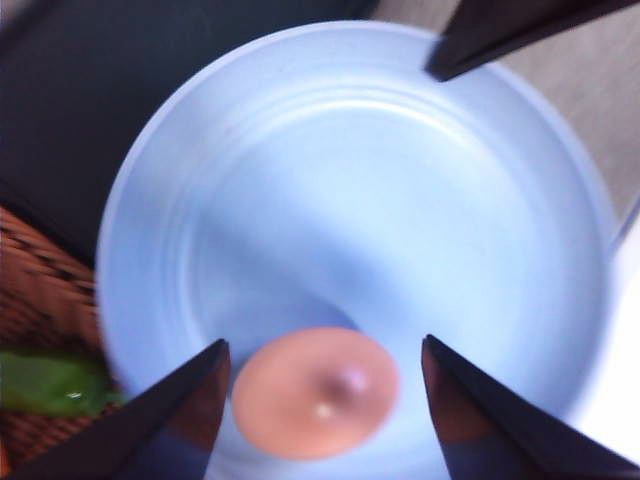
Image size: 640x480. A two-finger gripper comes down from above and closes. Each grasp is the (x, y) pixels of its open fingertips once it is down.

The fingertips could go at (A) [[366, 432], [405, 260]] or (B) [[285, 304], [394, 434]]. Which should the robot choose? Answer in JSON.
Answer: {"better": "B", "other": "finger_hits_object"}

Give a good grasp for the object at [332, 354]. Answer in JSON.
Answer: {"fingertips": [[221, 365], [418, 409]]}

